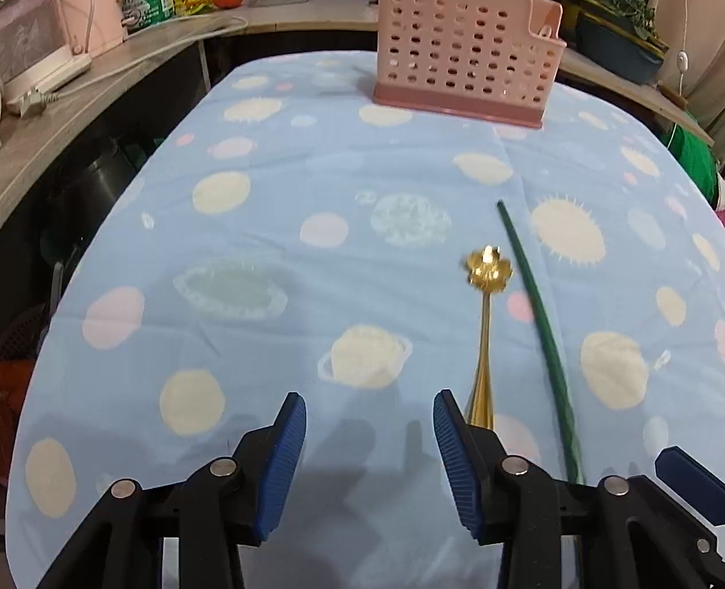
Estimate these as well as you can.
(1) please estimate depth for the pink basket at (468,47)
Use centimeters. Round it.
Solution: 26cm
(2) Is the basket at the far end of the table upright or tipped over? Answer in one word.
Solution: Upright
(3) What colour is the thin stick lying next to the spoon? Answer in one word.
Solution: Green
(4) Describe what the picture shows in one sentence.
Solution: Black and blue gripper fingers are over a table with a light blue patterned cloth, on which lie a gold spoon with a flower-shaped bowl and a thin green stick, with a pink perforated basket at the far end.
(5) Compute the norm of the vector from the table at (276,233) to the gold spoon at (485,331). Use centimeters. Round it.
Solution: 14cm
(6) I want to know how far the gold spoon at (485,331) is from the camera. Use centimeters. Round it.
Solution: 18cm
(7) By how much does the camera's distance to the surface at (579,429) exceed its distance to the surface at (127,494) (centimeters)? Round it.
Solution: 9cm
